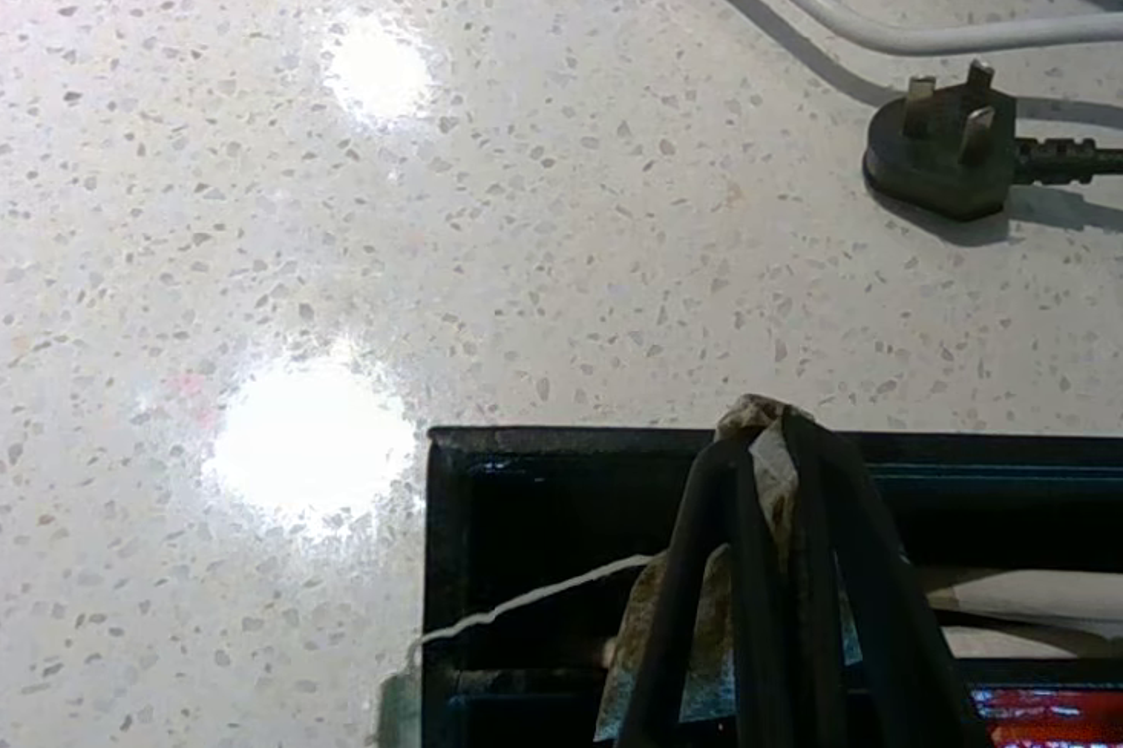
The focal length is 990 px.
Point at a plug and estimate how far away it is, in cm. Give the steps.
Position in the image: (939, 163)
Endpoints: (869, 124), (1016, 149)
Apparent size = √((1016 − 869)² + (149 − 124)²) = 149 px
Physical size ≈ 3.9 cm
Depth = focal length × physical size / apparent size = 990 × 3.9 / 149 = 25.9 cm
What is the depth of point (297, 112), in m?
0.253
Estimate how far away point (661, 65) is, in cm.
26.7
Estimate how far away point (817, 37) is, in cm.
27.6
